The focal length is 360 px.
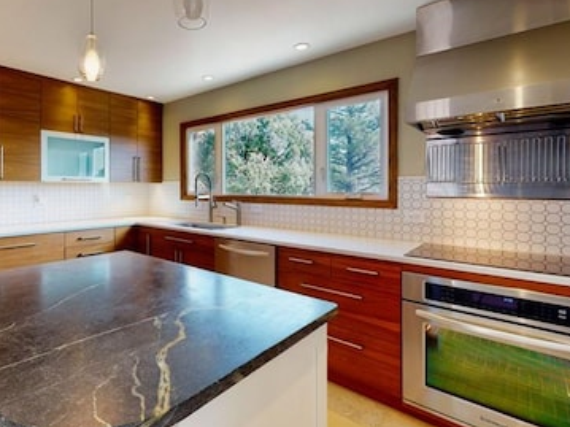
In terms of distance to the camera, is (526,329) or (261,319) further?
(526,329)

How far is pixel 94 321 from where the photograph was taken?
0.97m

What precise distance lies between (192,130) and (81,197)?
149 cm

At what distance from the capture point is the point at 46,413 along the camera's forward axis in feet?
1.84

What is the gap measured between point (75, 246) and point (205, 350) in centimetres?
278

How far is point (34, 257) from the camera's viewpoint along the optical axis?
2711 mm

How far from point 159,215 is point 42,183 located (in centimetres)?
148

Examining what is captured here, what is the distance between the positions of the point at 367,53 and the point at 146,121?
2.59 meters

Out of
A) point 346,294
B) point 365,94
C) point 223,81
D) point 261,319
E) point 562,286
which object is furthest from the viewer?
point 223,81

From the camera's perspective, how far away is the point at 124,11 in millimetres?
1952

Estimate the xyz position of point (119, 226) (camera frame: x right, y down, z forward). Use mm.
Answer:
(-1723, 134, 3474)

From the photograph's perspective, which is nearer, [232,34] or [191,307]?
[191,307]

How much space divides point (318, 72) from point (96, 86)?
228cm

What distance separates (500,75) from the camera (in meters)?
2.04

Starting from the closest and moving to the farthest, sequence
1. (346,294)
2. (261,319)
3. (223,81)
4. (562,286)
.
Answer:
1. (261,319)
2. (562,286)
3. (346,294)
4. (223,81)

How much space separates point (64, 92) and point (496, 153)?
139 inches

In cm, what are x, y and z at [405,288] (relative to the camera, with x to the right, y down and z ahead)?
(60, 39, 220)

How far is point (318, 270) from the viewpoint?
249 centimetres

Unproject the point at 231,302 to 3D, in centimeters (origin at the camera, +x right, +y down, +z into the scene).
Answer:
(-20, 30, 124)

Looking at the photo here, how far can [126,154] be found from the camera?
3.87 meters

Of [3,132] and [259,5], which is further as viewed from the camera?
[3,132]

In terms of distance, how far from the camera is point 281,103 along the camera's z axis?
3.28 meters

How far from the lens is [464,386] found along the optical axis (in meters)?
2.13
